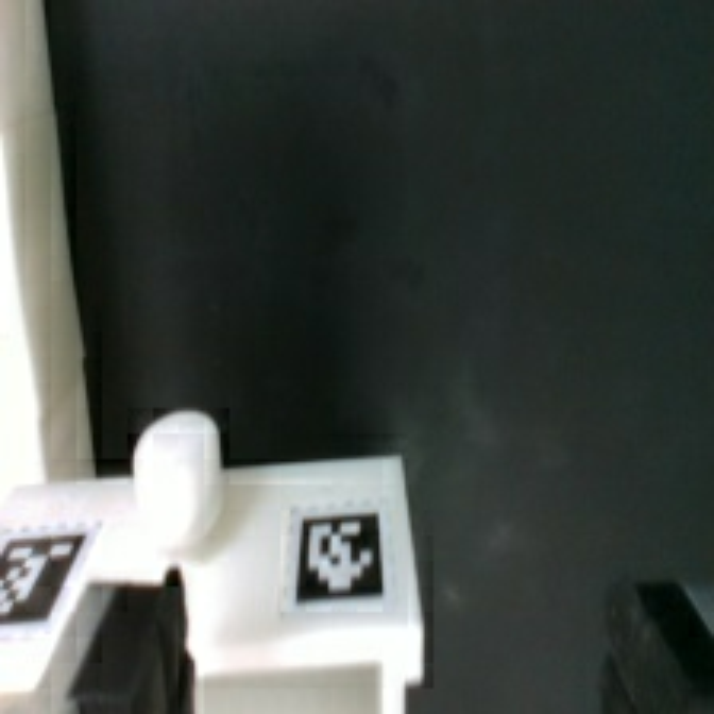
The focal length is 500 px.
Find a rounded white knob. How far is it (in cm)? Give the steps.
Position in the image: (180, 486)
Edge pixels: (135, 481), (221, 481)
Span in the image = 221 - 135 = 86 px
Actual span ≈ 2.0 cm
Distance from the camera = focal length · actual span / span in the image = 500 · 2.0 / 86 = 11.6 cm
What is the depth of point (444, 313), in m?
0.19
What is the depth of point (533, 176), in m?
0.18
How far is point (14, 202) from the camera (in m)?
0.15
